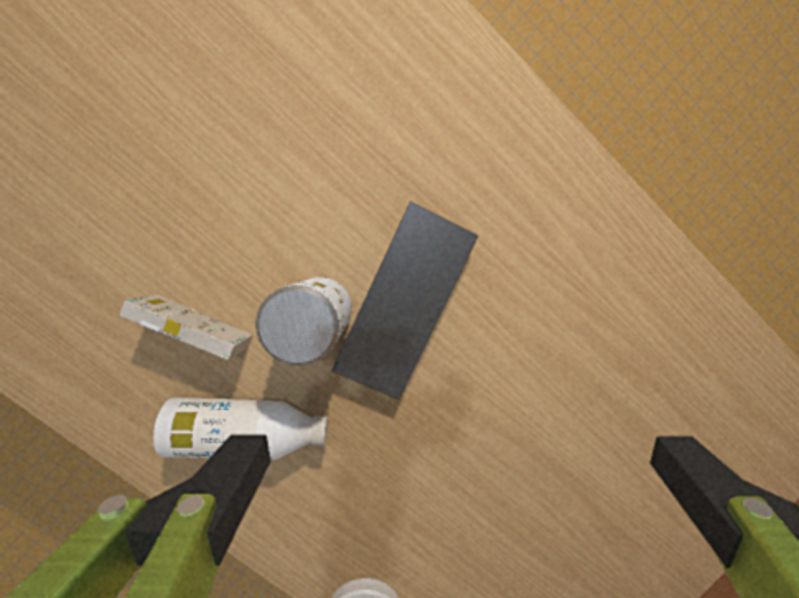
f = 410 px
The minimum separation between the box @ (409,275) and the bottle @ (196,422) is 4.8 cm.
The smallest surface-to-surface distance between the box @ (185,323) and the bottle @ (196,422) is 5.0 cm.
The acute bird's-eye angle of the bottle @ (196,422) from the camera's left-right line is 3°.
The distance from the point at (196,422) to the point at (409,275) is 25.2 cm.
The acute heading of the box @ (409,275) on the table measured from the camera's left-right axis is 65°.
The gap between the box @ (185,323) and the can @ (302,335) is 4.6 cm.
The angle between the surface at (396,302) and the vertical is 90°.
